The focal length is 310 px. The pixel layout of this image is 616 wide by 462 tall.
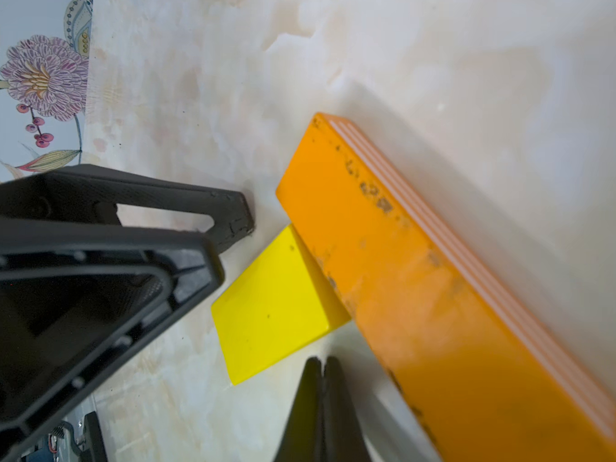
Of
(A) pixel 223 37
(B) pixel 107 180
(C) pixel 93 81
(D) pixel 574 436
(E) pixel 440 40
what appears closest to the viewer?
(D) pixel 574 436

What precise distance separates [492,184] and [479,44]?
0.091ft

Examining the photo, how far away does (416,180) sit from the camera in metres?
0.072

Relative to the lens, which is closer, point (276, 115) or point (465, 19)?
point (465, 19)

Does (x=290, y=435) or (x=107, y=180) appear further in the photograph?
(x=107, y=180)

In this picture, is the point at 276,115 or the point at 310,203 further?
the point at 276,115

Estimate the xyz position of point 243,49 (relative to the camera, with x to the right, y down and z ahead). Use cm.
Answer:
(-2.6, -7.0, 12.2)

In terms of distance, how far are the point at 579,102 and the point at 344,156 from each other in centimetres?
4.4

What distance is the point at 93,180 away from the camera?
0.108m

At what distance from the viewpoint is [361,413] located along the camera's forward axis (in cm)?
9.1

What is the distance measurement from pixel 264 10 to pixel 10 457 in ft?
0.447

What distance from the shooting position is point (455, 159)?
65 millimetres

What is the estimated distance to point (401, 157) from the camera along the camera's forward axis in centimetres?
7.5

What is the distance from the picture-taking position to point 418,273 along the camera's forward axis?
0.193 feet

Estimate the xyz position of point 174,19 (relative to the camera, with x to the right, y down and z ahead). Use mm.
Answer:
(-76, -112, 171)

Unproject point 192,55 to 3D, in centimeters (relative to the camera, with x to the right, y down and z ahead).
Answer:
(-5.9, -8.5, 15.6)

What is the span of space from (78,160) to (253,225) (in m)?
0.448

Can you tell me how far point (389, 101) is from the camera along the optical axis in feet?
0.248

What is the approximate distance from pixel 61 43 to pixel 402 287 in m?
0.482

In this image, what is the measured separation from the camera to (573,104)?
0.162 feet

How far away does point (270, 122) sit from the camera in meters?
0.112

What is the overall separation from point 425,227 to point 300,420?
5.0 cm

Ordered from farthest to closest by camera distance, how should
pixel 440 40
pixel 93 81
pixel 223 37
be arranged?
pixel 93 81 → pixel 223 37 → pixel 440 40
